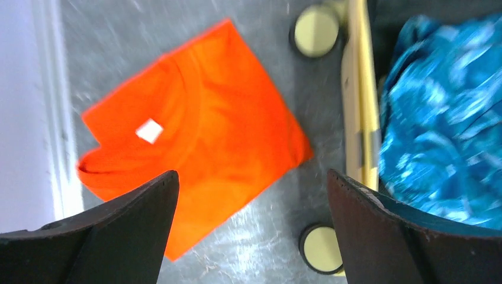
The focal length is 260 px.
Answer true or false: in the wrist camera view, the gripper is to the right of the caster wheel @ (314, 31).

false

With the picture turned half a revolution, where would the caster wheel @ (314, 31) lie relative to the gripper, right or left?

left

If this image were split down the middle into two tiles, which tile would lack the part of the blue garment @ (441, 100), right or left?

left

